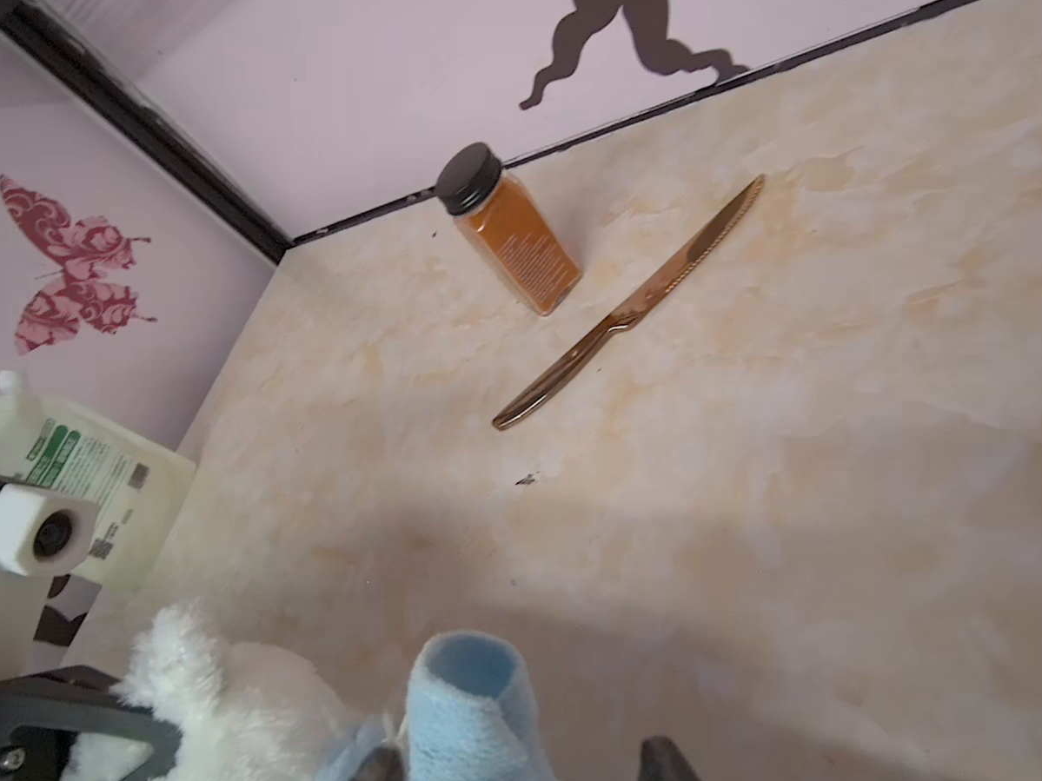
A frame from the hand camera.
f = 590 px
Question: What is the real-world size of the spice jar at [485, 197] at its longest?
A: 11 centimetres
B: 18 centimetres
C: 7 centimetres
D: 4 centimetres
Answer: A

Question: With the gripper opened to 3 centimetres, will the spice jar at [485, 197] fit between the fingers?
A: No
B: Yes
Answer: A

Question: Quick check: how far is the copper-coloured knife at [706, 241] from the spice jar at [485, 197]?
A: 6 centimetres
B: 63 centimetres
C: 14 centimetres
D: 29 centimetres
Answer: C

